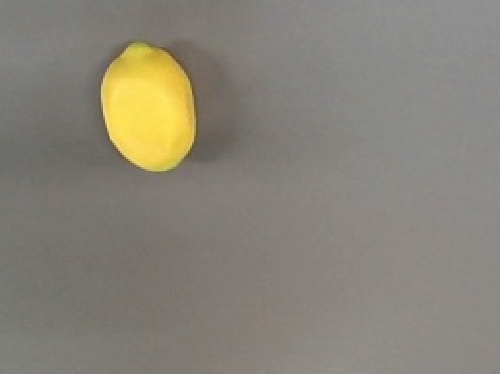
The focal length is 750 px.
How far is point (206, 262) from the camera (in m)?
0.586
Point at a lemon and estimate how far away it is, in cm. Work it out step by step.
Pixel: (144, 92)
Edges: (148, 43), (148, 169)
Size in pixels = 169 - 43 = 126 px
Physical size ≈ 8.6 cm
Depth = focal length × physical size / size in pixels = 750 × 8.6 / 126 = 51.2 cm
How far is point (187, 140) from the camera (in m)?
0.512
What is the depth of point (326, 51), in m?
0.540
